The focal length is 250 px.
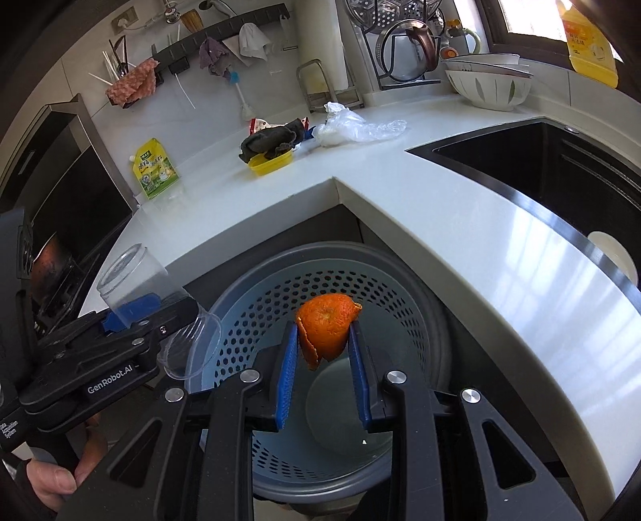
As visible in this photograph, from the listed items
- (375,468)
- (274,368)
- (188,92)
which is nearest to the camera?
(274,368)

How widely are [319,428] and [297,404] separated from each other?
0.196 feet

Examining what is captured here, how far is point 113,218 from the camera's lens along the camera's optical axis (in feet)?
1.90

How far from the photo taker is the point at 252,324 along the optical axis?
326 mm

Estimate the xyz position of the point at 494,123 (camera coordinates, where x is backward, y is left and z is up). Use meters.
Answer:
(-0.278, -0.289, 0.250)

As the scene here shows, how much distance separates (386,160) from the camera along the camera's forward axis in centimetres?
25.3

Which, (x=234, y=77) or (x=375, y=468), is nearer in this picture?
(x=375, y=468)

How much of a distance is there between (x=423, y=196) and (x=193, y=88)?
76.2cm

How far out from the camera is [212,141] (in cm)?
64.9

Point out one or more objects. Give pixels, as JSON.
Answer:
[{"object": "dark sink", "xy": [561, 176]}]

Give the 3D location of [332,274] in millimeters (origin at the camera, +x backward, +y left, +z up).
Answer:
(-305, -13, -2)

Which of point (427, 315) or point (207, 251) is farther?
point (207, 251)

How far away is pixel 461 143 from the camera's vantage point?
9.81 inches

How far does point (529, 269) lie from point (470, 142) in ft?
0.77

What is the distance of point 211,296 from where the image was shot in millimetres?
304

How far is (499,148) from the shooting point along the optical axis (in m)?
0.27

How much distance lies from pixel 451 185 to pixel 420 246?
0.08 metres

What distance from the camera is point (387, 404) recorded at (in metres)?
0.07
